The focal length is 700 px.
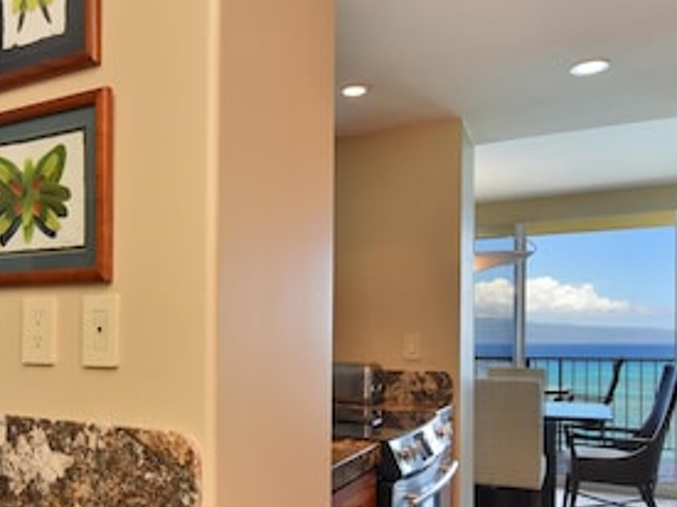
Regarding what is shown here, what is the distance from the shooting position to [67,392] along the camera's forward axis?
1133 mm

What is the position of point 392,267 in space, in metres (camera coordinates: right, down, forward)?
(0.23, 0.08, 3.39)

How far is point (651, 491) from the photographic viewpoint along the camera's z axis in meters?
4.38

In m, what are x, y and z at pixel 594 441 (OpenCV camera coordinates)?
(1.71, 1.31, 5.03)

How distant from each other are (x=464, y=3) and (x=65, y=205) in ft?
5.10

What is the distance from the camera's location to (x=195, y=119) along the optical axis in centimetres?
108

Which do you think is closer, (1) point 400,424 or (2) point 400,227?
(1) point 400,424

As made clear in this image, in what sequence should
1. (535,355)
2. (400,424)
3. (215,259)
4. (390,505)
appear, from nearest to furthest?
(215,259), (390,505), (400,424), (535,355)

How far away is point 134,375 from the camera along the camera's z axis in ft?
3.55

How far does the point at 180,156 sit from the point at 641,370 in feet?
19.9

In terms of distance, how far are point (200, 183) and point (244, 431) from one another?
0.41 meters

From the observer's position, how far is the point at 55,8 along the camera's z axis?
1.20 meters

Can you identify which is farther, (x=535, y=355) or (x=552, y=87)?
(x=535, y=355)

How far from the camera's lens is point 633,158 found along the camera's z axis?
16.1 feet

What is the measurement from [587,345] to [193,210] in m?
5.96

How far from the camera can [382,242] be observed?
3.43 meters

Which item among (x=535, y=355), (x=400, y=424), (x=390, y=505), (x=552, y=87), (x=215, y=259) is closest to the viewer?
(x=215, y=259)

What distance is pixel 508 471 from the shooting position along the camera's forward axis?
417 centimetres

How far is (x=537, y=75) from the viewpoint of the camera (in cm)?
291

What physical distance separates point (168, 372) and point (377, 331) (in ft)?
7.73

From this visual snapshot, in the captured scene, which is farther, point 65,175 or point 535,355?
point 535,355

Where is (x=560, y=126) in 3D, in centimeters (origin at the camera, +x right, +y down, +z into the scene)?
(100, -57, 358)

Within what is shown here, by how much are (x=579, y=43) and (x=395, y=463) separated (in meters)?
1.59
